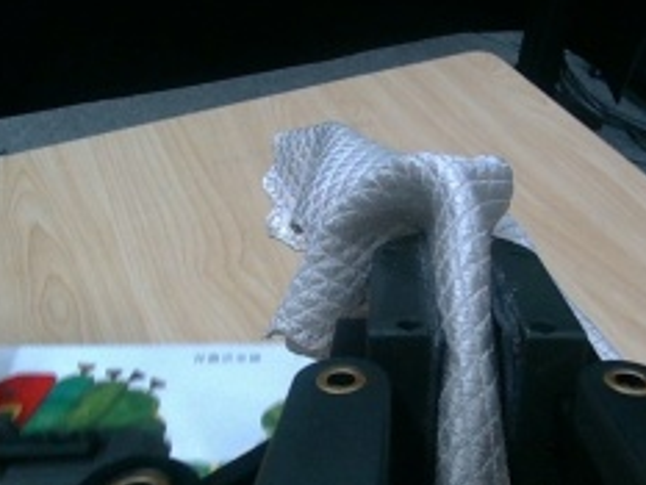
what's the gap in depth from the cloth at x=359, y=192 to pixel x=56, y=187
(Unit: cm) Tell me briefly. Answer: 40.1 cm, approximately.
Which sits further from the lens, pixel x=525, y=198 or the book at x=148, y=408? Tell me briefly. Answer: pixel x=525, y=198
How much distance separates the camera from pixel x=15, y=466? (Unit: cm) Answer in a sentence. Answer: It's about 18.5 cm away.
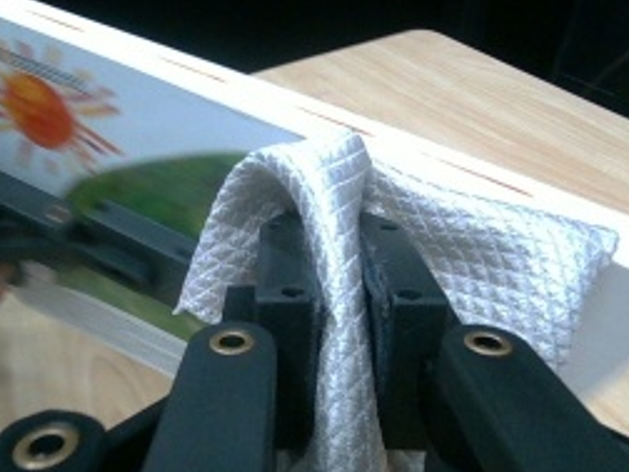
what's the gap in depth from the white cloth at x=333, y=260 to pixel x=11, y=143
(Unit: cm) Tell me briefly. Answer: 5.9 cm, approximately.
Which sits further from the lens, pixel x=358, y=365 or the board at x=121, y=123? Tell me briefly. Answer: the board at x=121, y=123
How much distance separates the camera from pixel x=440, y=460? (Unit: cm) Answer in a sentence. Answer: It's about 7.4 cm away.
